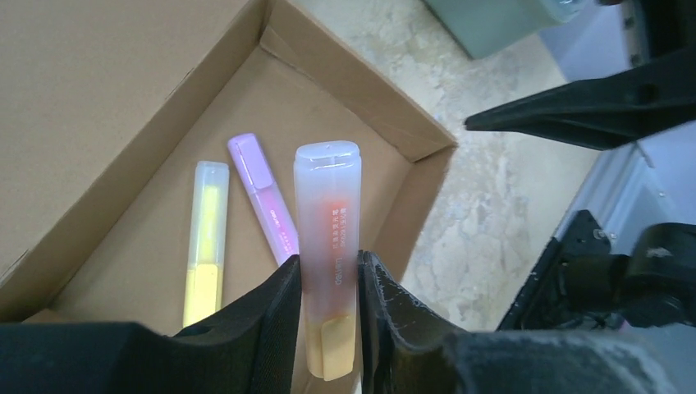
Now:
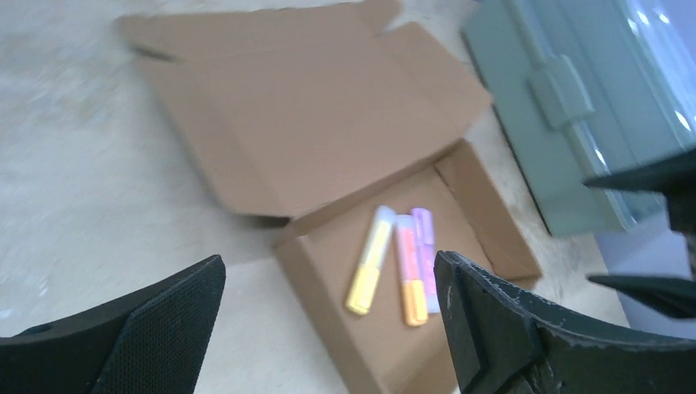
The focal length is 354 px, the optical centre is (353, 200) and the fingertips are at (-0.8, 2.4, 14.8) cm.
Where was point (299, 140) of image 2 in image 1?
out of view
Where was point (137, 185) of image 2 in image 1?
out of view
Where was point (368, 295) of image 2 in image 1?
[214, 305]
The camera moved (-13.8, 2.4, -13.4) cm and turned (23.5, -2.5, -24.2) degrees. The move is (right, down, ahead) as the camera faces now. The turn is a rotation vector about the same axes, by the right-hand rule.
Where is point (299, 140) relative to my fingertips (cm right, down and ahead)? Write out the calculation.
Same point in image 1: out of view, so can't triangulate
Depth: about 31.9 cm
Right of the camera = (x - centre x) * depth / focal length = (299 - 353) * 31.9 / 354 = -4.9 cm
Down from the camera = (y - centre y) * depth / focal length = (140 - 200) * 31.9 / 354 = -5.4 cm
Offset = (right, down, depth) - fingertips = (-4.9, -5.4, 31.9) - (-0.8, 2.4, 14.8) = (-4.1, -7.8, 17.1) cm
Between the fingers? no
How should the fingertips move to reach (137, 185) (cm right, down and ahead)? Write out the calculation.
Same point in image 1: out of view, so can't triangulate
Depth: about 27.8 cm
Right of the camera: about -17.2 cm
Down from the camera: about -1.1 cm
Offset = (right, down, depth) - fingertips = (-17.2, -1.1, 27.8) - (-0.8, 2.4, 14.8) = (-16.4, -3.5, 13.0) cm
Between the fingers? no
